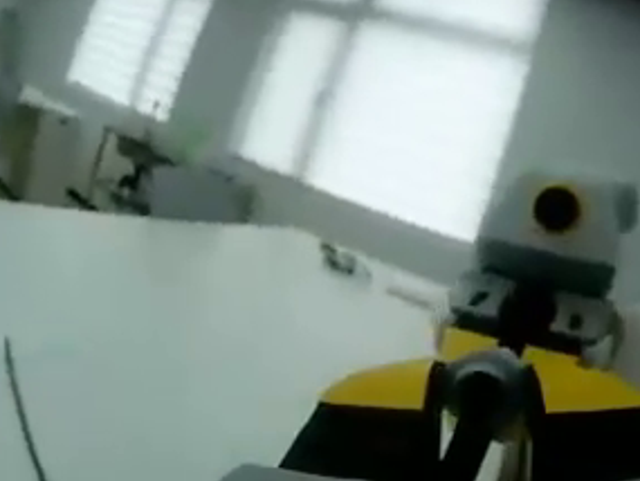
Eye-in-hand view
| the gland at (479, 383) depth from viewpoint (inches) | 4.3 |
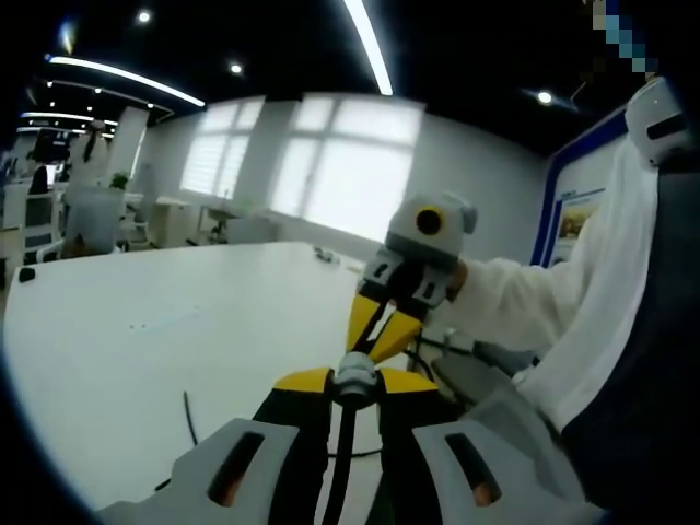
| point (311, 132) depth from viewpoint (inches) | 98.5 |
